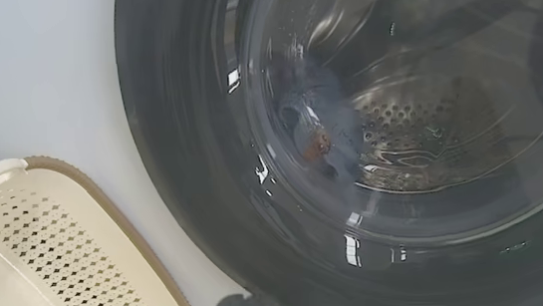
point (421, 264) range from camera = 16.5 inches
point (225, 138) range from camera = 16.3 inches
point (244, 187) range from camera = 16.5 inches
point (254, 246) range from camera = 16.8 inches
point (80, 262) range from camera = 19.9 inches
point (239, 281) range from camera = 17.6 inches
